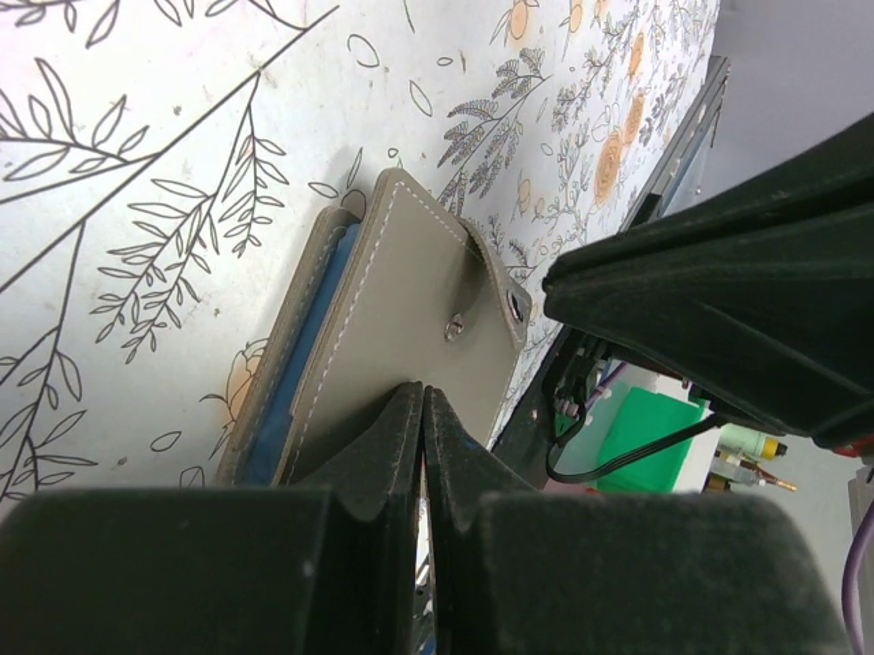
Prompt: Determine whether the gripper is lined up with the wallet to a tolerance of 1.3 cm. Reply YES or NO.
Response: NO

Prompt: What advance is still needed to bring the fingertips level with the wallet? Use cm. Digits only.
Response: 1.2

